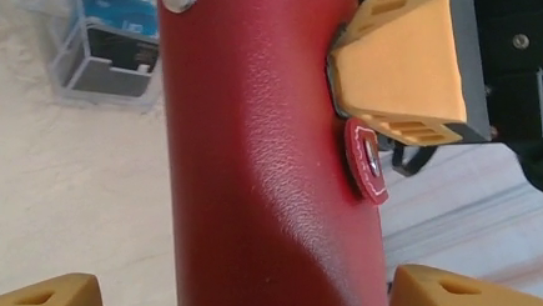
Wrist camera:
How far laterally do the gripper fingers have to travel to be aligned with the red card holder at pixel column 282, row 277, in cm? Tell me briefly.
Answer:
About 0.8 centimetres right.
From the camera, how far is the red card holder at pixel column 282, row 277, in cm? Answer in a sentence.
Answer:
I'd say 9.4 centimetres.
